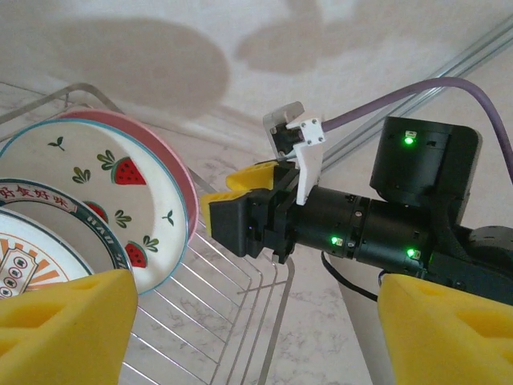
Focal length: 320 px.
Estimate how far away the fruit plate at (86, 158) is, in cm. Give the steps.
Actual size ≈ 19.0 cm
Edge pixels: (30, 126), (183, 253)
Size in pixels = √((183 - 30)² + (253 - 126)²) = 199 px
Distance from the camera = focal length × actual size / size in pixels = 320 × 19.0 / 199 = 30.6 cm
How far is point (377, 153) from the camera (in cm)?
25.0
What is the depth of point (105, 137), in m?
0.299
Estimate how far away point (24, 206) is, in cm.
26.1
